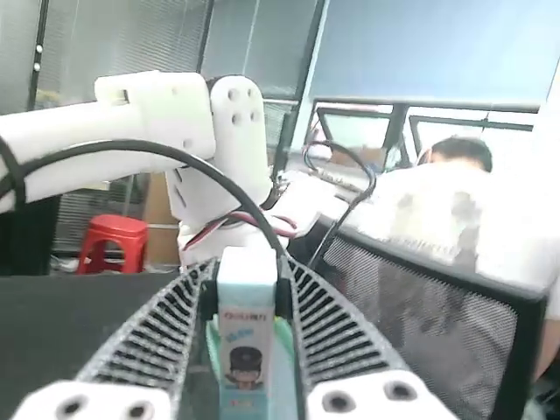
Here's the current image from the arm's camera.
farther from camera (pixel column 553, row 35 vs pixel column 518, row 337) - pixel column 553, row 35
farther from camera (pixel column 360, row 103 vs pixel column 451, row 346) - pixel column 360, row 103
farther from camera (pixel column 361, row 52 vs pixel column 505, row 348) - pixel column 361, row 52
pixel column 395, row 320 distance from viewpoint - 0.695 metres
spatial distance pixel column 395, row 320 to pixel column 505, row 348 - 0.181 metres
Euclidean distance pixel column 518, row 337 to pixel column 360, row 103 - 1.827 metres
